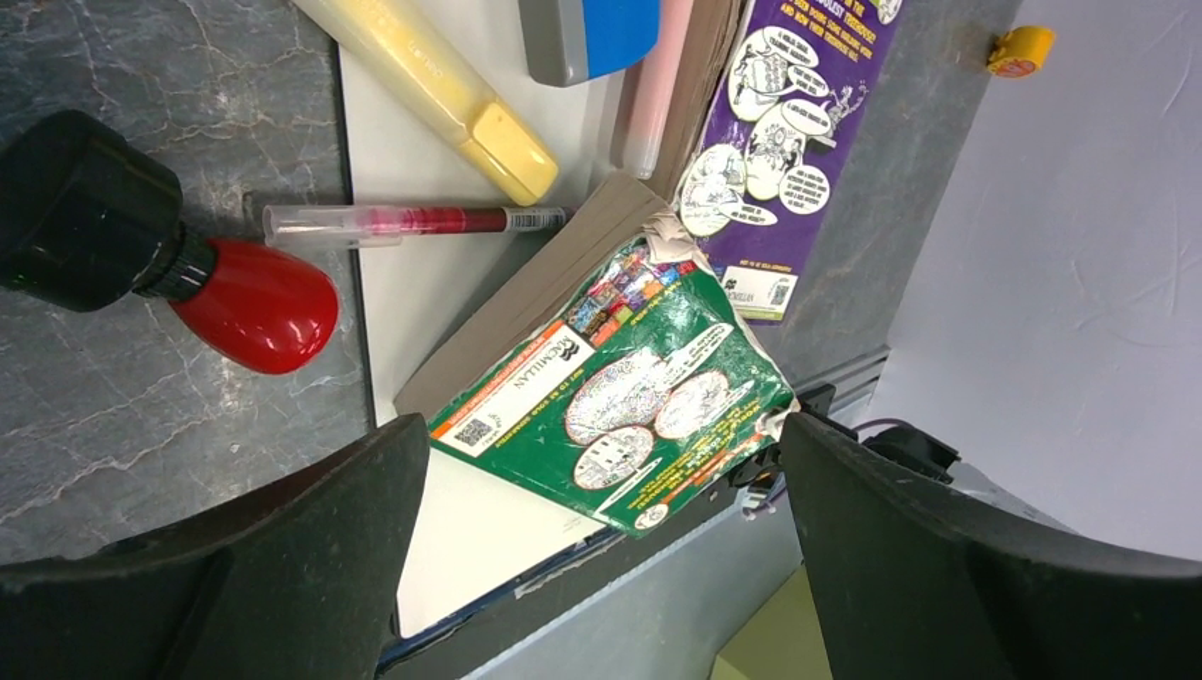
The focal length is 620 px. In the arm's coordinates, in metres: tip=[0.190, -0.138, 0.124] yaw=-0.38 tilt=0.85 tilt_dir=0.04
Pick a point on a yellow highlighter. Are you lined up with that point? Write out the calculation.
Yellow highlighter: at (382, 29)
Where the gripper would land if lowered straight down: (371, 276)
Gap right in the image ≈ 0.013 m
Gap up in the image ≈ 0.078 m
Image right, in the arm's axes = (cos(yaw), sin(yaw)) = (cos(-0.38), sin(-0.38)) = (0.929, -0.371)
Image up, in the arm's axes = (-sin(yaw), cos(yaw)) = (0.371, 0.929)
Move = gap right · image right + gap up · image up = 0.013 · (0.929, -0.371) + 0.078 · (0.371, 0.929) = (0.041, 0.068) m
Goal = tip + move = (0.190, -0.138) + (0.041, 0.068) = (0.231, -0.070) m
Length of the move = √(0.041² + 0.068²) = 0.079 m
Lined up (within 0.02 m)? 0.079 ≥ 0.02, so no
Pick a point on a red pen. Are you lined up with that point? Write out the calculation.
Red pen: at (323, 227)
Where the gripper would land if lowered straight down: (371, 276)
Gap right in the image ≈ -0.014 m
Gap up in the image ≈ 0.025 m
Image right, in the arm's axes = (cos(yaw), sin(yaw)) = (cos(-0.38), sin(-0.38)) = (0.929, -0.371)
Image up, in the arm's axes = (-sin(yaw), cos(yaw)) = (0.371, 0.929)
Move = gap right · image right + gap up · image up = -0.014 · (0.929, -0.371) + 0.025 · (0.371, 0.929) = (-0.004, 0.028) m
Goal = tip + move = (0.190, -0.138) + (-0.004, 0.028) = (0.186, -0.110) m
Length of the move = √((-0.004)² + 0.028²) = 0.028 m
Lined up (within 0.02 m)? 0.028 ≥ 0.02, so no
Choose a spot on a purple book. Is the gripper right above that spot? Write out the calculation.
Purple book: at (802, 70)
Where the gripper would land if lowered straight down: (371, 276)
Gap right in the image ≈ 0.201 m
Gap up in the image ≈ 0.049 m
Image right, in the arm's axes = (cos(yaw), sin(yaw)) = (cos(-0.38), sin(-0.38)) = (0.929, -0.371)
Image up, in the arm's axes = (-sin(yaw), cos(yaw)) = (0.371, 0.929)
Move = gap right · image right + gap up · image up = 0.201 · (0.929, -0.371) + 0.049 · (0.371, 0.929) = (0.205, -0.029) m
Goal = tip + move = (0.190, -0.138) + (0.205, -0.029) = (0.395, -0.167) m
Length of the move = √(0.205² + (-0.029)²) = 0.207 m
Lined up (within 0.02 m)? 0.207 ≥ 0.02, so no
